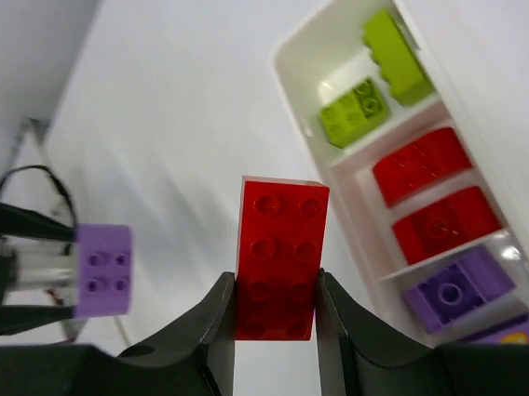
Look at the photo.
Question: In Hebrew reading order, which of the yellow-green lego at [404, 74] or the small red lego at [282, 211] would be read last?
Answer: The small red lego

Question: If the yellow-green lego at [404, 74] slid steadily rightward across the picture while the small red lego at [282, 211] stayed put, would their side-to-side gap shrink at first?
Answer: No

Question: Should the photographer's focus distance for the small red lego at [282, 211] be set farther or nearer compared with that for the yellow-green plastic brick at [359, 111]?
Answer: Nearer

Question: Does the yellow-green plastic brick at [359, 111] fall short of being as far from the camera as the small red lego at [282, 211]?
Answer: No

